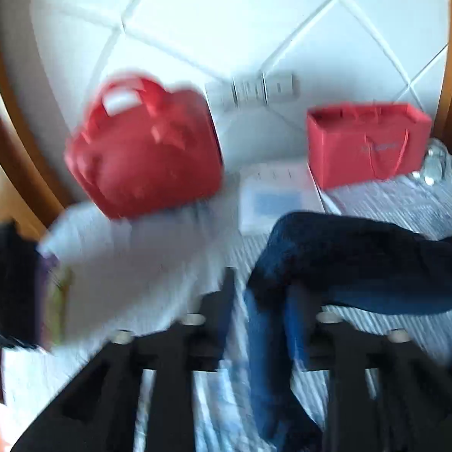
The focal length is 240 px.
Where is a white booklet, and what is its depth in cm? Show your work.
Location: (276, 196)
Opposite edges: (238, 207), (313, 181)
Apparent size = √((313 - 238)² + (207 - 181)²) = 79 px
True size ≈ 17.5 cm
Depth = focal length · true size / apparent size = 240 · 17.5 / 79 = 53.2 cm
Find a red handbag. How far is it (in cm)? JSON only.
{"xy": [146, 146], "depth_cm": 35.7}
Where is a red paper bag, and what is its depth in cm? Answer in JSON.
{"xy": [368, 142], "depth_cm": 40.5}
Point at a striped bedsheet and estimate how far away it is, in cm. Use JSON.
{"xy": [395, 196], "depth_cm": 46.2}
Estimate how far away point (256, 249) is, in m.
0.42
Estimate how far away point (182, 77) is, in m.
0.55
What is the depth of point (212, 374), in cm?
28.1
